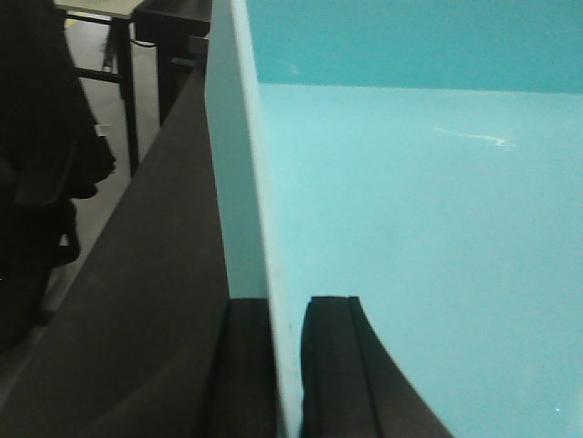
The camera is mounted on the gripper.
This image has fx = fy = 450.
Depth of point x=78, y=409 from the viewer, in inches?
Roughly 15.9 inches.
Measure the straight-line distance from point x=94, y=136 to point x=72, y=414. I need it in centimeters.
Roughly 91.0 centimeters.
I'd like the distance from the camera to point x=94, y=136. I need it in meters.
Roughly 1.181 meters.
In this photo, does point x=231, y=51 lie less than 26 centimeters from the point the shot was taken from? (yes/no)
Yes.
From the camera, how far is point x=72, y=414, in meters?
Roughly 0.401 meters.
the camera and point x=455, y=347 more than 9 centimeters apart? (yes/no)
Yes.
